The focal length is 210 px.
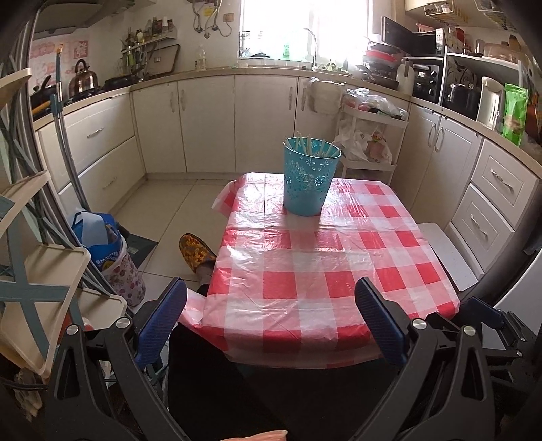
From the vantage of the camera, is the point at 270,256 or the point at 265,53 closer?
the point at 270,256

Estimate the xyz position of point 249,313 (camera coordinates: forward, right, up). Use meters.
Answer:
(0.291, -0.030, -0.140)

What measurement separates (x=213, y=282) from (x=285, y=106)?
3.648 feet

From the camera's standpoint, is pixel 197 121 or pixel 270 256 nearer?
pixel 270 256

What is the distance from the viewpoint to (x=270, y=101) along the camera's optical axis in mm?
1091

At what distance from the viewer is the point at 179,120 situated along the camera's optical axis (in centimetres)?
116.4

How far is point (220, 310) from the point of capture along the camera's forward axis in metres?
0.289

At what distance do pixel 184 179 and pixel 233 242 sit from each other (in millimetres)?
1240

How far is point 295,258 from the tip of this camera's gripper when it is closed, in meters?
0.268

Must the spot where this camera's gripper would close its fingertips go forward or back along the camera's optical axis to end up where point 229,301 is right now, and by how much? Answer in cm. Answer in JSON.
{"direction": "forward", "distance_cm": 17.4}

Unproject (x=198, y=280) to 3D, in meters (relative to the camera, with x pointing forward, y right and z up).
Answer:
(0.815, -0.299, -0.252)

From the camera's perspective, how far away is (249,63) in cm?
134.4

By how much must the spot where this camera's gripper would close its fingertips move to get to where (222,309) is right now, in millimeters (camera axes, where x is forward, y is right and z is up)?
(161, -72, -100)

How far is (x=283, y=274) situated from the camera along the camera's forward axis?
1.176ft

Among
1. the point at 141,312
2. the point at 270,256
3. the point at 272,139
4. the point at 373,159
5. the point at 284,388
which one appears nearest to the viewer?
the point at 141,312

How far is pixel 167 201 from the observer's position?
4.120 ft

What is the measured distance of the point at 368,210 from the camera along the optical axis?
1.737ft

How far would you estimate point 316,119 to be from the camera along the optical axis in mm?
1137

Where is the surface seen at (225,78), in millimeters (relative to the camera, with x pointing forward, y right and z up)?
(999, -259, 833)

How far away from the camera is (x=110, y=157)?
0.968m

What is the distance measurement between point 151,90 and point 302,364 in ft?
5.095

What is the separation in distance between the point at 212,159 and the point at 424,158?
4.434 ft

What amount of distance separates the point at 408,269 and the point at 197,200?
120.1 centimetres

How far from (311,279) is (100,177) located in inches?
49.10

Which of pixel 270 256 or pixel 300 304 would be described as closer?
pixel 300 304

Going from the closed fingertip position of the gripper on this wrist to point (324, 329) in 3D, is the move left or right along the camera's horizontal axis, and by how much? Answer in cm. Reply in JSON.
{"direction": "right", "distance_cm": 8.2}

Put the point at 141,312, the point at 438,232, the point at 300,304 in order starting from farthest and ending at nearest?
1. the point at 438,232
2. the point at 300,304
3. the point at 141,312
